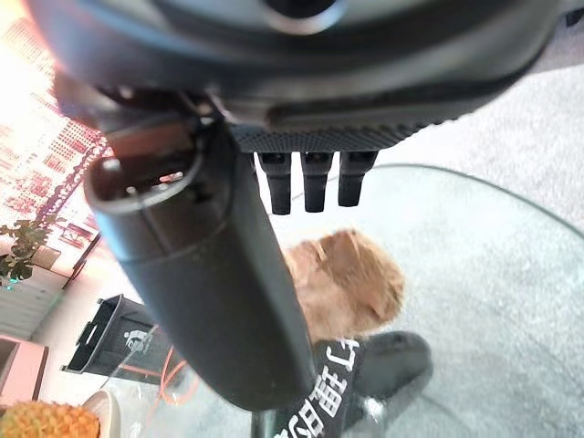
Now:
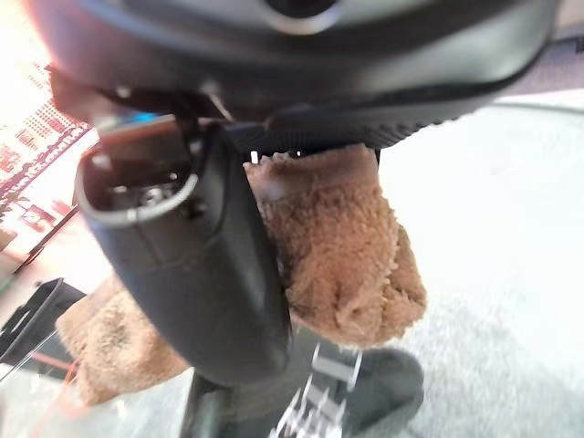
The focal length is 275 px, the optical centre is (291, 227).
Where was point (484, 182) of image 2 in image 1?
[482, 171]
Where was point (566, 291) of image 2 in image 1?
[553, 270]
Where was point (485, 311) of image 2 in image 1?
[484, 292]
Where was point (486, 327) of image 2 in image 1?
[484, 306]
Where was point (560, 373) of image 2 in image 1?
[546, 341]
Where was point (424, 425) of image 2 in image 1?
[435, 392]
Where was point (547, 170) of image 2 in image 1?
[539, 154]
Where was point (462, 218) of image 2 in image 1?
[462, 207]
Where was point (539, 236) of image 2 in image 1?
[531, 221]
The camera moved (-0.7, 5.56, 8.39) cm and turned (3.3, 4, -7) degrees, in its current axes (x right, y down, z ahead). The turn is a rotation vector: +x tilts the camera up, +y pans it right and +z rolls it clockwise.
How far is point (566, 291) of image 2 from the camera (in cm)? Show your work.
In image 1: (553, 270)
Lens distortion: small
Without the rotation = (553, 270) rotated by (-3.3, -4, 7) degrees = (514, 312)
Parallax in x = 514 − 566 = -52 px
Pixels from centre = 514 − 291 = 223 px
Depth = (focal length × move right − pixels from centre × move ahead) ÷ parallax = (275 × (-0.7) − 223 × 8.39) ÷ (-52) = (-192.5 − 1870.97) ÷ (-52) = -2063.47 ÷ (-52) = 39.7 cm
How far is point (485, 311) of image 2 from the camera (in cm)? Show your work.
In image 1: (484, 292)
Lens distortion: small
Without the rotation = (484, 292) rotated by (-3.3, -4, 7) degrees = (450, 327)
Parallax in x = 450 − 485 = -35 px
Pixels from centre = 450 − 291 = 159 px
Depth = (focal length × move right − pixels from centre × move ahead) ÷ parallax = (275 × (-0.7) − 159 × 8.39) ÷ (-35) = (-192.5 − 1334.01) ÷ (-35) = -1526.51 ÷ (-35) = 43.6 cm
